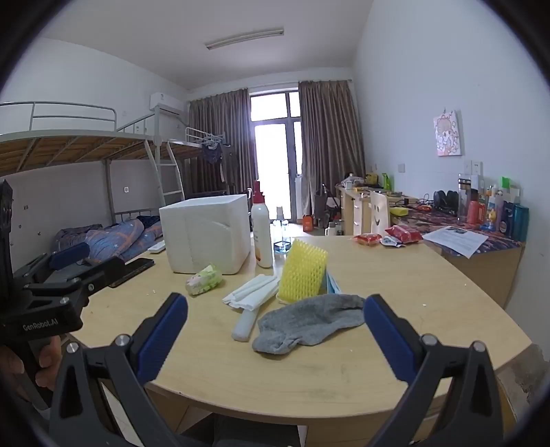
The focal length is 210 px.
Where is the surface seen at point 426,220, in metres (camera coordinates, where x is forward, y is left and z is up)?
(0.793, -0.699, 0.063)

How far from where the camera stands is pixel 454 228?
646mm

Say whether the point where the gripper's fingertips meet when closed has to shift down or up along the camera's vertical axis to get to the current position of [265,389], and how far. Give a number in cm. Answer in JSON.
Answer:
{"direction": "down", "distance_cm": 12.7}

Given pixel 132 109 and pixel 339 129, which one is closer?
pixel 132 109

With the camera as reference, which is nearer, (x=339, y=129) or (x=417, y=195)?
(x=417, y=195)

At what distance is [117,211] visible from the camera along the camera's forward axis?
226.2cm

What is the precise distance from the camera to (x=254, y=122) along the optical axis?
3689mm

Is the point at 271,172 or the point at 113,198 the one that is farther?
the point at 271,172

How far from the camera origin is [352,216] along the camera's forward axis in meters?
2.573

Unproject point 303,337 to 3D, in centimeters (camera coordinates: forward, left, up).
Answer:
(24.9, -3.6, -13.4)

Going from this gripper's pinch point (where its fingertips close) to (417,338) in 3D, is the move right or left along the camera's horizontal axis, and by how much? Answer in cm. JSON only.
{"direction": "right", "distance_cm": 5.5}

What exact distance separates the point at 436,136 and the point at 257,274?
159.0 centimetres

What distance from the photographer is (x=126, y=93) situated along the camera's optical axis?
2.032 meters

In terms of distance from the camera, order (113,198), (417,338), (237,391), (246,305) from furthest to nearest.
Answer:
1. (113,198)
2. (246,305)
3. (237,391)
4. (417,338)

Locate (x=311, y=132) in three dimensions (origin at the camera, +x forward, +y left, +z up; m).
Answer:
(3.437, -0.642, 1.820)

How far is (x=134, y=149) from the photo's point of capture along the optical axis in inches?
74.27

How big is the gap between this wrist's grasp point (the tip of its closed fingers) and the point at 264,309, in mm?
217

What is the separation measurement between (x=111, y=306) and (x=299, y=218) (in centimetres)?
381.1

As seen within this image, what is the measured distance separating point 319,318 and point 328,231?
104.23 inches

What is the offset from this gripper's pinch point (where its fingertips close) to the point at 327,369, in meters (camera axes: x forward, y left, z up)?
(0.069, -0.058, -0.117)

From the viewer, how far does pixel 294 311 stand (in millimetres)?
281

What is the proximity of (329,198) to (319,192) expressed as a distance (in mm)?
459

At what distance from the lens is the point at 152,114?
67.31 inches

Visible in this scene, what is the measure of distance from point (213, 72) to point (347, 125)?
2714 millimetres

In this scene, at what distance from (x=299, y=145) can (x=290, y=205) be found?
1157mm

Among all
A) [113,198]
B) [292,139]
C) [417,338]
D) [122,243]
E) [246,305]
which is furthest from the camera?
[292,139]

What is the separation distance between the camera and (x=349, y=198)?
99.97 inches
